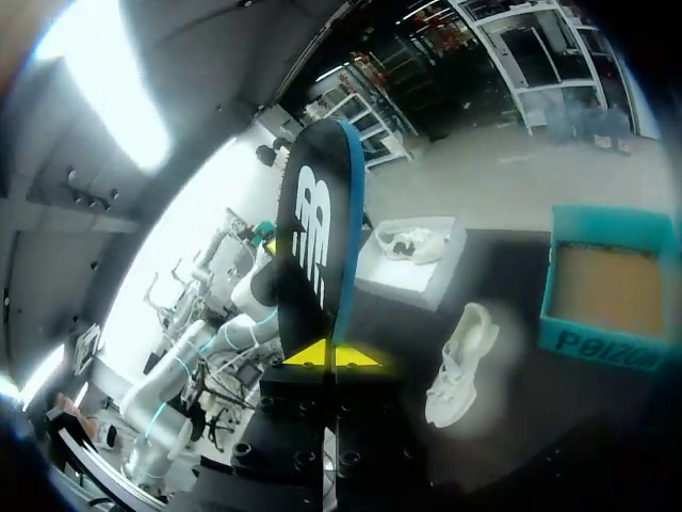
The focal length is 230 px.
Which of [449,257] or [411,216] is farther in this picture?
[411,216]

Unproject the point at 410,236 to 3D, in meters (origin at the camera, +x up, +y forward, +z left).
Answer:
(0.078, 0.754, -0.269)

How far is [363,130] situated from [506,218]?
338.2 centimetres

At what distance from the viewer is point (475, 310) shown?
40.1 centimetres

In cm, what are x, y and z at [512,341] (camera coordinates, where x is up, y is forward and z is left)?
(-19.0, 36.8, -40.8)

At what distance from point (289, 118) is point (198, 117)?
7.341ft

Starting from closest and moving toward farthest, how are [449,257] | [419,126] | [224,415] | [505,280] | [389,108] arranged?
[505,280]
[449,257]
[224,415]
[389,108]
[419,126]

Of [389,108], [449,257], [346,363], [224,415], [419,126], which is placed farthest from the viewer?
[419,126]

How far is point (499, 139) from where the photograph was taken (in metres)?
1.982

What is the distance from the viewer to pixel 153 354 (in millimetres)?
3442

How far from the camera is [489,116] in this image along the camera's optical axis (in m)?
2.359

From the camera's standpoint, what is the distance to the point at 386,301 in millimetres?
767

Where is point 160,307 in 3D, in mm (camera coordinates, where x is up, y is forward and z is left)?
(-433, 1525, 1534)

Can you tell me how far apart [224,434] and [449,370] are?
320.4 cm

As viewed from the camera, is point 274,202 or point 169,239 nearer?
point 169,239

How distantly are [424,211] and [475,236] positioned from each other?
180.1 cm

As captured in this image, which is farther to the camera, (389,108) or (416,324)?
(389,108)

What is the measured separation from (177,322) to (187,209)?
316.7 cm

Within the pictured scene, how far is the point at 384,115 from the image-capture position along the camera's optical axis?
292.5 cm

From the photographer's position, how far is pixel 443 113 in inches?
141.35

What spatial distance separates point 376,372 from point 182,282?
3.823m

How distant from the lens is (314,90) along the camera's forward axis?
406.9 cm

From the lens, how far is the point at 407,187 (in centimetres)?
289.4
